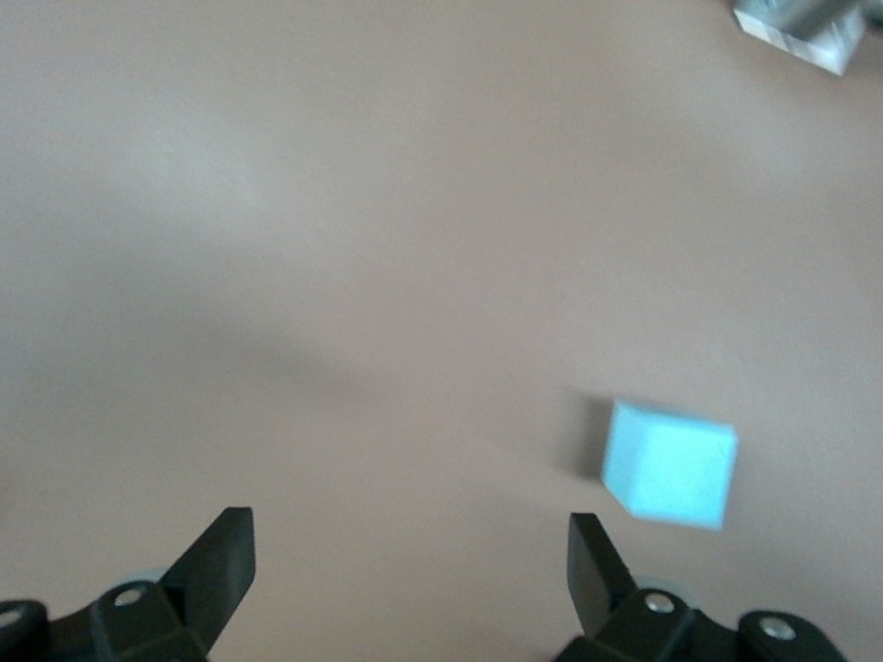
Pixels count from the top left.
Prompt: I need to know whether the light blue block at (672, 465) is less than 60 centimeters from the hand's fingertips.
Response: Yes.

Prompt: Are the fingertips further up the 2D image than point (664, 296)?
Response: No.

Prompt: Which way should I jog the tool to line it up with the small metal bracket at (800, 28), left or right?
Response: right

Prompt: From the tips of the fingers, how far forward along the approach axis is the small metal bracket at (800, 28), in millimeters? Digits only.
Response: 225

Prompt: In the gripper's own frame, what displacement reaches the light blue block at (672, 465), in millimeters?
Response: right by 154 / down by 34 / forward by 171

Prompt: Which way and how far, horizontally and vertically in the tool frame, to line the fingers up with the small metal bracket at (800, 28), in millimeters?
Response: right by 255 / up by 256

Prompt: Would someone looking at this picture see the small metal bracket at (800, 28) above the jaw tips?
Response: Yes.

